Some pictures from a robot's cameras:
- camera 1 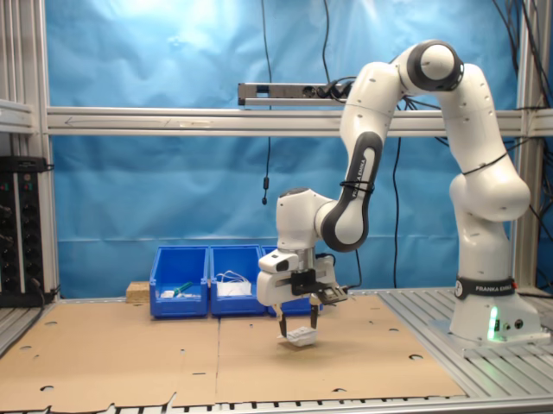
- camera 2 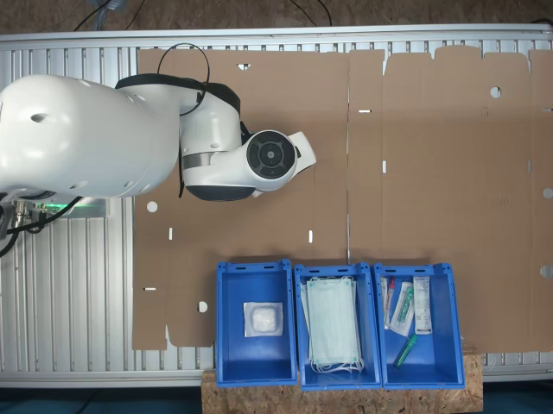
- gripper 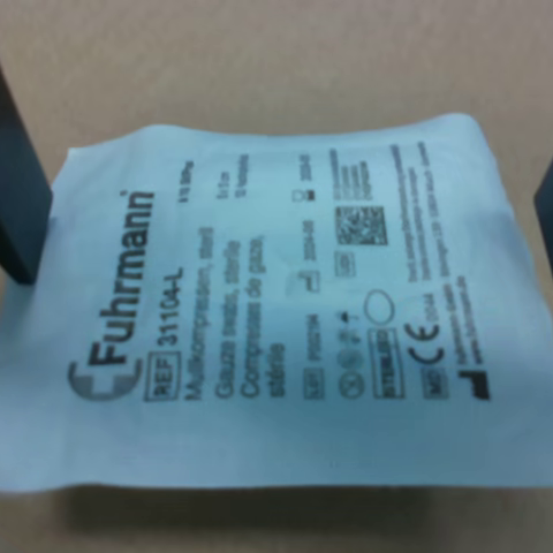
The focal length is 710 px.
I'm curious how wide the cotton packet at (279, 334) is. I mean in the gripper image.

8.3 centimeters

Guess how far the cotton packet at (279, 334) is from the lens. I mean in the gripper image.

10.2 centimeters

